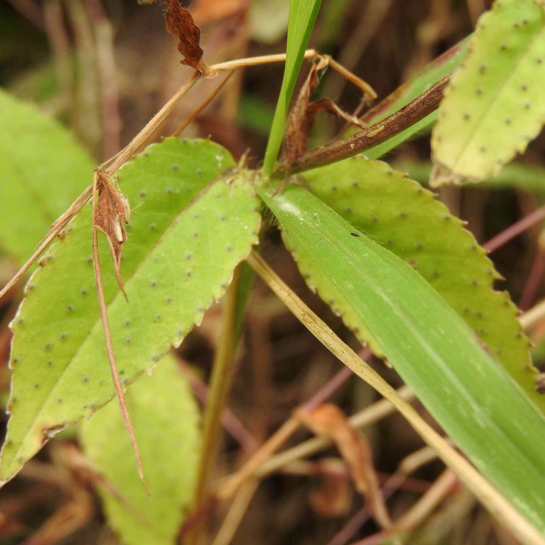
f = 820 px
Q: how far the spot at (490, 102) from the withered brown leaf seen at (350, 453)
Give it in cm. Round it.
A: Roughly 8 cm
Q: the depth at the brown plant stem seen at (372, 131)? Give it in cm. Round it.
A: Roughly 10 cm
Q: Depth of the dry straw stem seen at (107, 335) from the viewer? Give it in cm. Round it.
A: Roughly 9 cm
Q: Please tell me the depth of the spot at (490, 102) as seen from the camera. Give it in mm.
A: Roughly 81 mm
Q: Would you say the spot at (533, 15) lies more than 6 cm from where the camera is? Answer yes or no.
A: Yes
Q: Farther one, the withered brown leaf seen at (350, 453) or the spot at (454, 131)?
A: The withered brown leaf seen at (350, 453)
